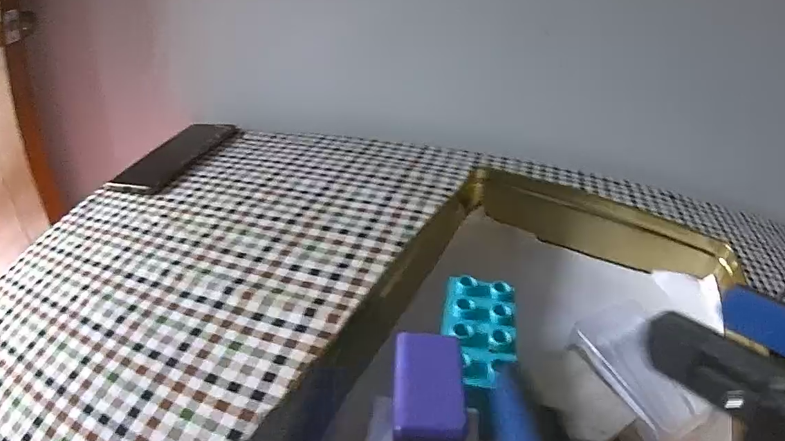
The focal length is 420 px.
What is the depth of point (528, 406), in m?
0.095
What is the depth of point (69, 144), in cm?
54.5
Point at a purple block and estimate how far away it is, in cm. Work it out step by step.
Pixel: (429, 402)
Edges: (393, 412), (466, 414)
Span in the image = √((466 - 393)² + (414 - 412)²) = 73 px
Physical span ≈ 1.8 cm
Depth = focal length × physical span / span in the image = 420 × 1.8 / 73 = 10.4 cm
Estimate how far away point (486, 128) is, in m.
0.417
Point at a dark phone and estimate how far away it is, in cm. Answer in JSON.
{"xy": [172, 159], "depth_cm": 35.4}
